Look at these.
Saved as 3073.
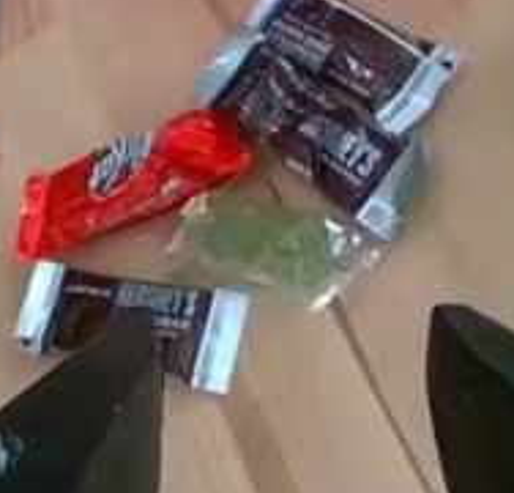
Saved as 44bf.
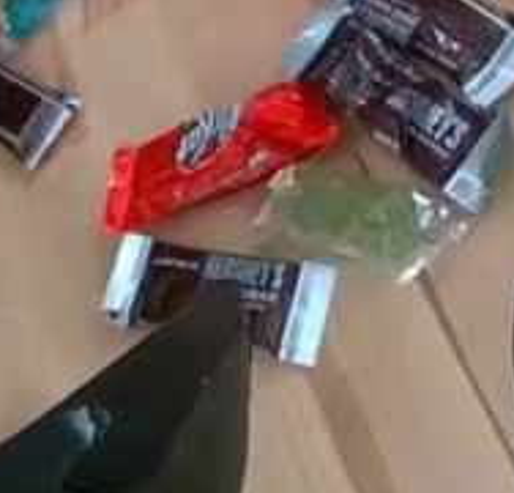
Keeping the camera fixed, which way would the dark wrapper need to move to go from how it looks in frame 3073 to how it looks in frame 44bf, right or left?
Right
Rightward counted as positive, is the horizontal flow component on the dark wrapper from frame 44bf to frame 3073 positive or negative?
Negative
